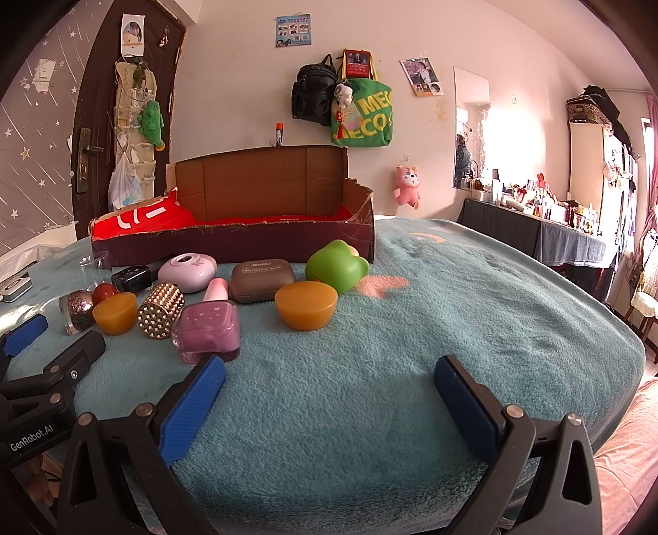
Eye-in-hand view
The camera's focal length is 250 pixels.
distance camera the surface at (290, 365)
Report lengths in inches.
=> The depth is 4.6 in.
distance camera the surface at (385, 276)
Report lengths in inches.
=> The depth is 8.6 in.
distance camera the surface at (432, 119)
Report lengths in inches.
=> The depth is 46.3 in.
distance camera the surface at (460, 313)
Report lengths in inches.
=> The depth is 6.3 in.
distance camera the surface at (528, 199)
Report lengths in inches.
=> The depth is 47.1 in.
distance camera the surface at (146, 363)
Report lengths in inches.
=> The depth is 4.1 in.
